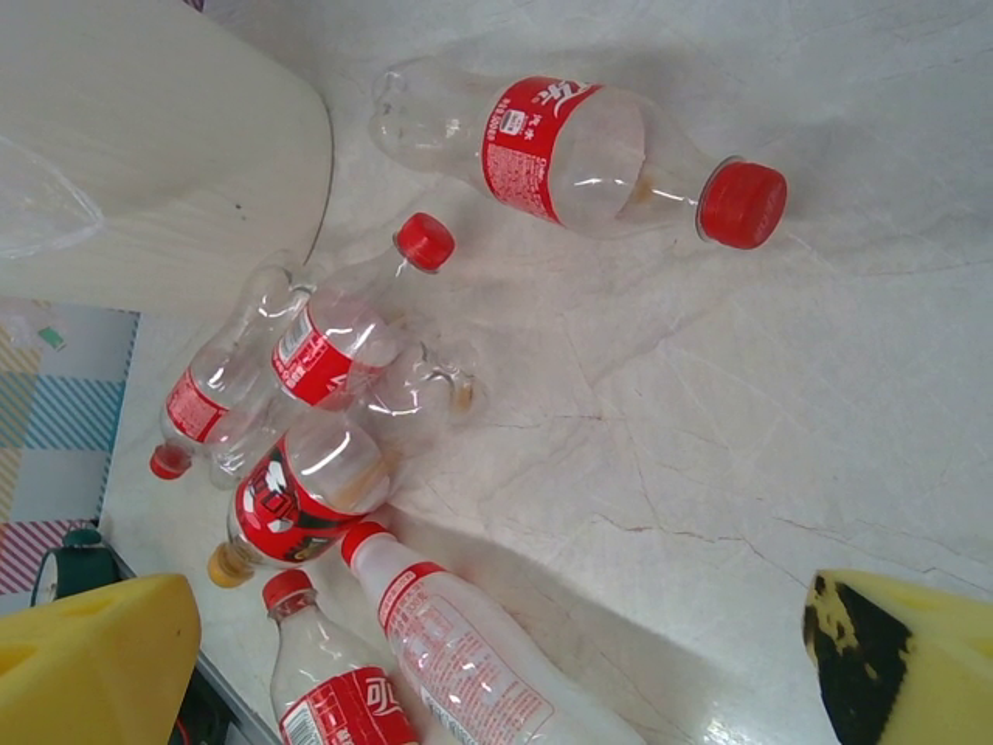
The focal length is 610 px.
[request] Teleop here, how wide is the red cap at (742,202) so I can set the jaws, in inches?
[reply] 1.2 inches.
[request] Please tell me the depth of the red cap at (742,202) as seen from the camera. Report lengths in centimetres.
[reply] 21.3 centimetres.
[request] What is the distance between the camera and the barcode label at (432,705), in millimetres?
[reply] 265 millimetres.
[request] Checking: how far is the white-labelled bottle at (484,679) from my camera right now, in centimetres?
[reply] 25.2 centimetres.
